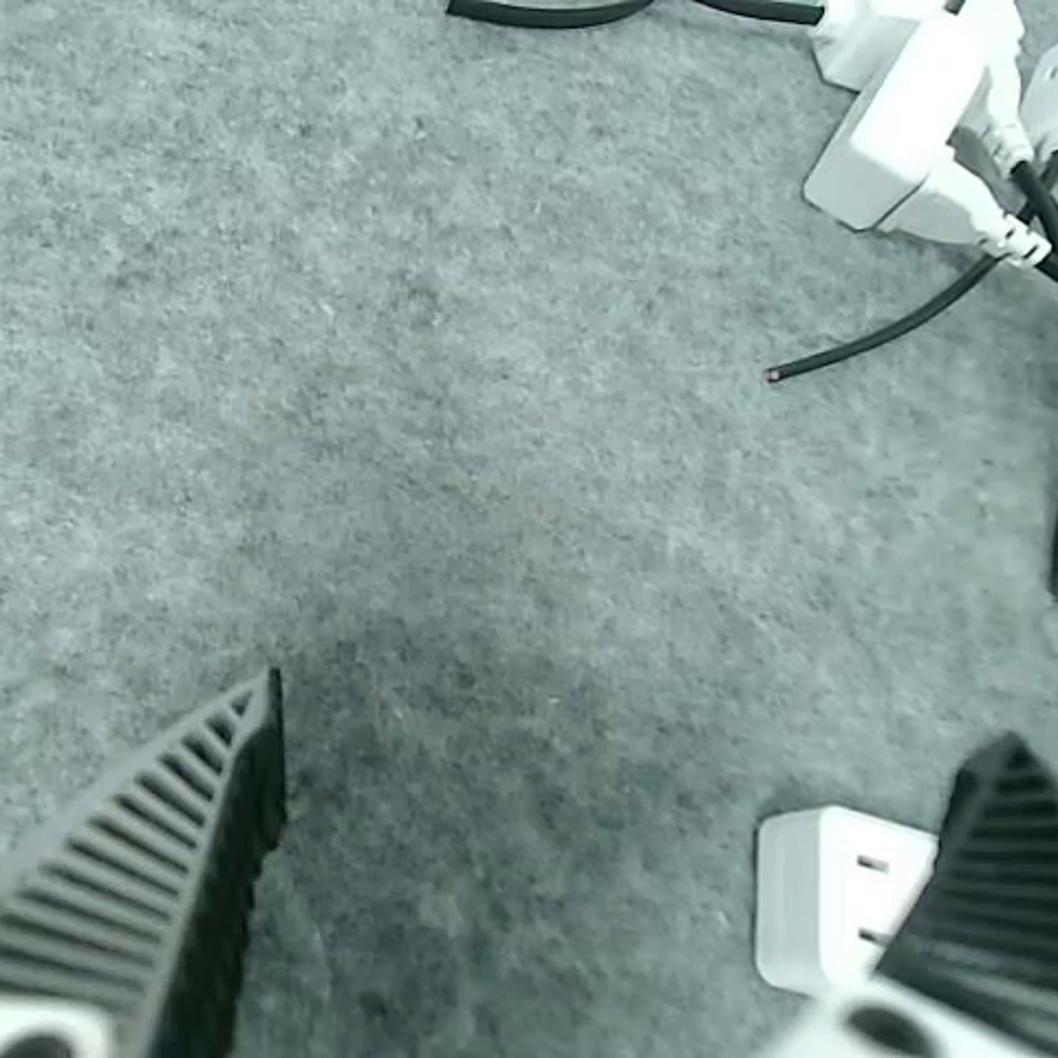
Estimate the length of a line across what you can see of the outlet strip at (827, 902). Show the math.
Actual size ≈ 3.2 cm
Edges: (802, 992), (854, 810)
Apparent size = √((854 - 802)² + (992 - 810)²) = 189 px
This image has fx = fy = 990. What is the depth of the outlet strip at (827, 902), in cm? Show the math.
Depth = focal length × actual size / apparent size = 990 × 3.2 / 189 = 16.8 cm
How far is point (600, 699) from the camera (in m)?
0.188
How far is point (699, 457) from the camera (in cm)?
22.0
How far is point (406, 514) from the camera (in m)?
0.192
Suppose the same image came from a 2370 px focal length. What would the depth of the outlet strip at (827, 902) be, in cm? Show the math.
Depth = focal length × actual size / apparent size = 2370 × 3.2 / 189 = 40.1 cm
